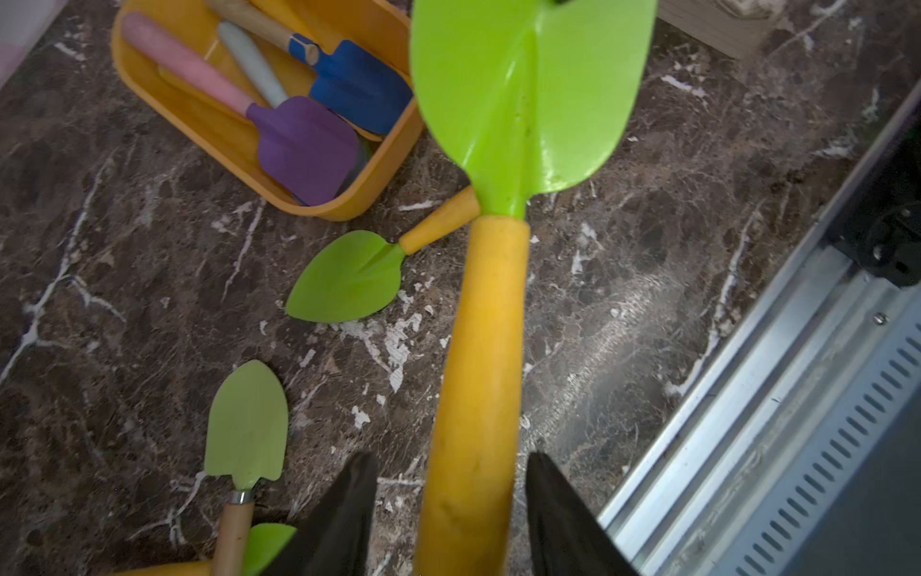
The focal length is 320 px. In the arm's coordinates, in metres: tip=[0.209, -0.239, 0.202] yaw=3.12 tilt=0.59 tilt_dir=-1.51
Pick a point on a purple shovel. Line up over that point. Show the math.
Purple shovel: at (308, 142)
Where the gripper would land: (449, 469)
Error right in the picture ≈ -0.130 m
Error up in the picture ≈ 0.188 m
Picture right, in the arm's axes = (cos(yaw), sin(yaw)) = (cos(3.12), sin(3.12)) = (-1.000, 0.022)
Picture up, in the arm's axes = (-sin(yaw), cos(yaw)) = (-0.022, -1.000)
Move = error right × picture right + error up × picture up = -0.130 × (-1.000, 0.022) + 0.188 × (-0.022, -1.000) = (0.126, -0.191) m
Goal = tip + move = (0.209, -0.239) + (0.126, -0.191) = (0.335, -0.430) m
Distance to move = √(0.126² + (-0.191)²) = 0.229 m
Lined up to begin with (within 0.02 m)? 0.229 ≥ 0.02, so no
